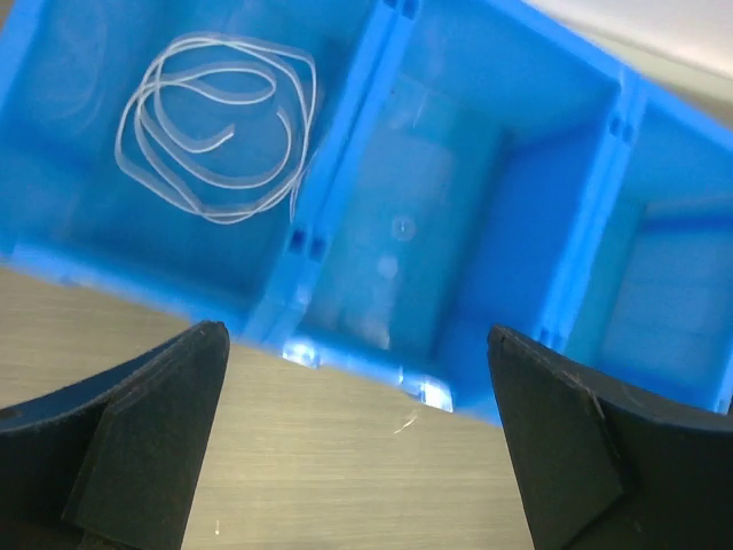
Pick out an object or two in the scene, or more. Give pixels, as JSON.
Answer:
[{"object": "white cable", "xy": [218, 126]}]

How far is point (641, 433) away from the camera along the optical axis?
6.9cm

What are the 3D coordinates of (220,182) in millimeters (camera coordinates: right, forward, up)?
(-103, 314, 66)

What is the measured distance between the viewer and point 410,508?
366 millimetres

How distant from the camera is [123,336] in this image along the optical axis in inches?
11.98

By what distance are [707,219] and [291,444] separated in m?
0.370

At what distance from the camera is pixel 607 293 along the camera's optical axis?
405 mm

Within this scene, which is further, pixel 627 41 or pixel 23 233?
pixel 627 41

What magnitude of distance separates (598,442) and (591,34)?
44.7 centimetres

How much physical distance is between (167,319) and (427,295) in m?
0.193

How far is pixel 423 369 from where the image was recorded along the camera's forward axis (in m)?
0.317

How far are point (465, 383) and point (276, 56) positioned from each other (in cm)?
26.6

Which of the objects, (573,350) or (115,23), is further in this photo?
(573,350)

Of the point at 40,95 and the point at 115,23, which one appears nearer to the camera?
the point at 40,95

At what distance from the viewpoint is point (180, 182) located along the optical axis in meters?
0.308

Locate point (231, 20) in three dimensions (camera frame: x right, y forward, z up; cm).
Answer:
(-9.5, 31.1, 18.0)

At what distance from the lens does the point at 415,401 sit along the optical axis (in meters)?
0.363

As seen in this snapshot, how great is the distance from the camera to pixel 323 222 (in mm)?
226
